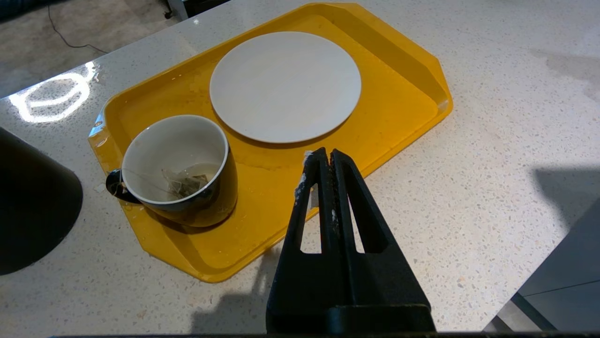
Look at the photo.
camera depth of point (506, 146) (inches) = 15.0
the tray at (408, 70) z distance from camera (inches) = 17.1
point (544, 130) z-depth (inches) = 15.4
point (13, 156) camera depth (inches) = 11.0
closer to viewer point (388, 188) vs point (146, 249) = point (146, 249)
measured depth of point (103, 263) (inches) = 12.2
spatial distance point (103, 263) to the tray at (408, 70) (inches) = 17.3
sensor-to-point (56, 205) distance (inches) = 12.3
